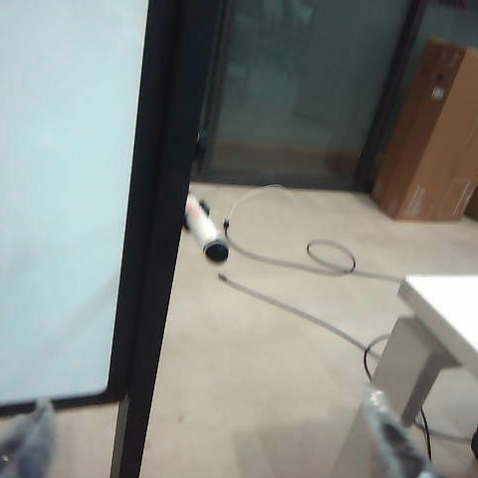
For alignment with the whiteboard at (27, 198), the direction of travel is left.
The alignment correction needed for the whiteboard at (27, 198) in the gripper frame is 13.4 centimetres left and 4.6 centimetres down.
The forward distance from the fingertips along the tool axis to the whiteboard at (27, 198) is 18.9 centimetres.
